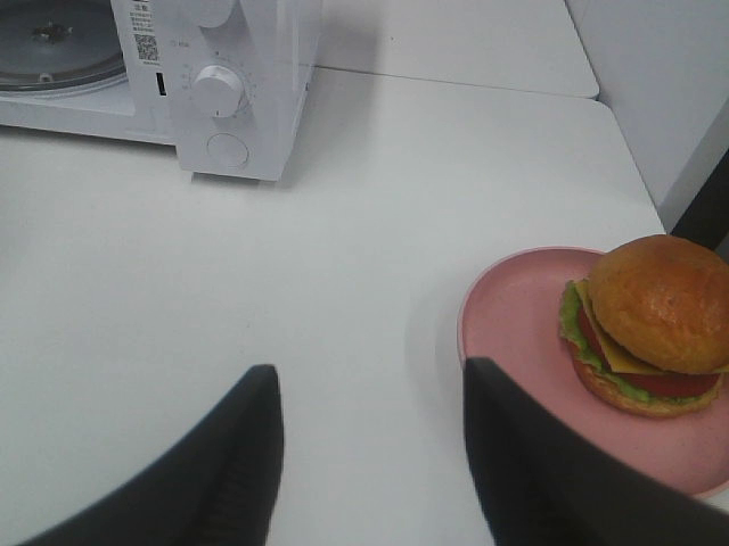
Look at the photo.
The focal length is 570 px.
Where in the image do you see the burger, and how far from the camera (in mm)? (655, 320), 358 millimeters
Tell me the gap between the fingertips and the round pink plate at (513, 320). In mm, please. About 344 millimeters.
